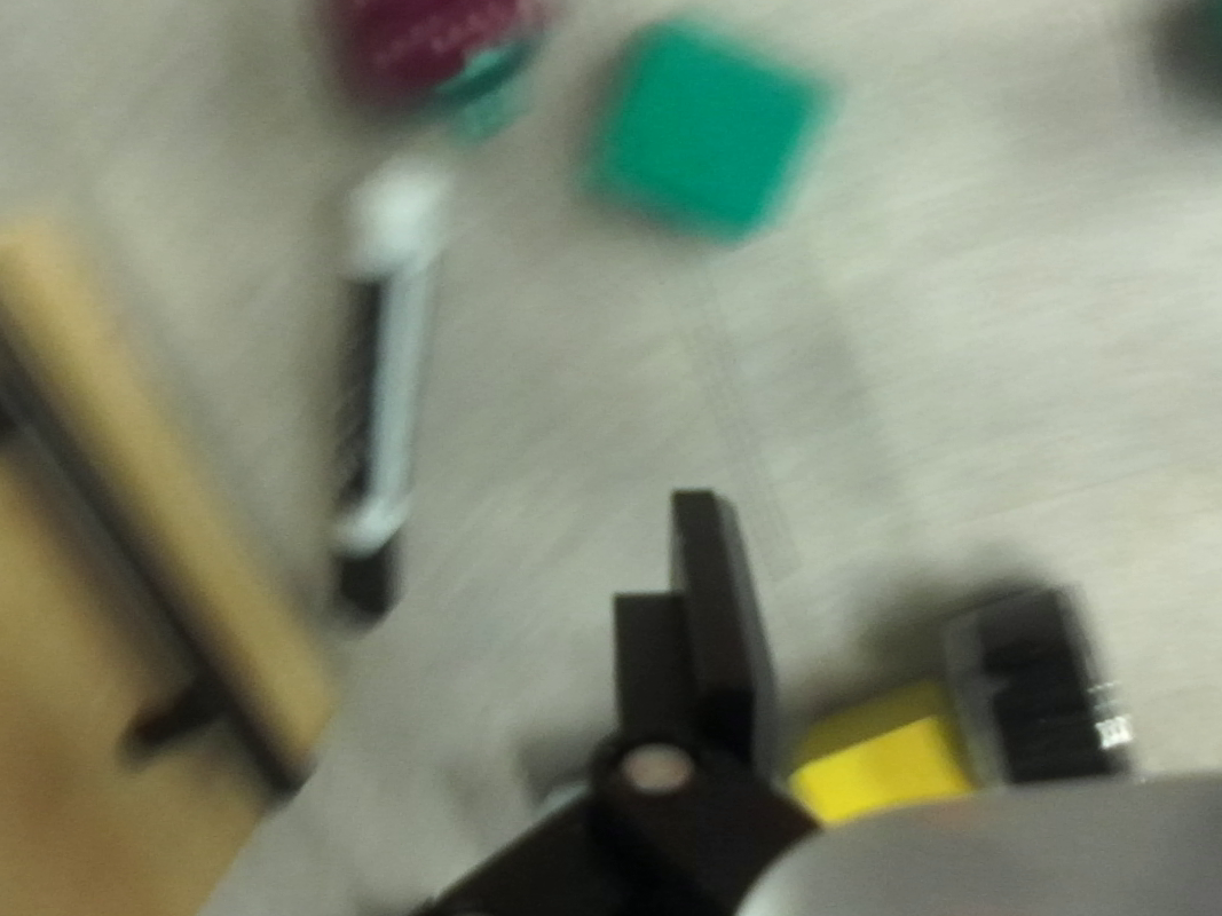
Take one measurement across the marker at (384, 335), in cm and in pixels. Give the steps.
Physical size ≈ 12.1 cm
Edges: (354, 611), (404, 158)
Apparent size = sqrt((404 - 354)^2 + (611 - 158)^2) = 456 px
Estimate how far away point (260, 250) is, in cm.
32.0
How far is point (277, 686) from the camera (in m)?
0.34
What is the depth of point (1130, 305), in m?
0.29
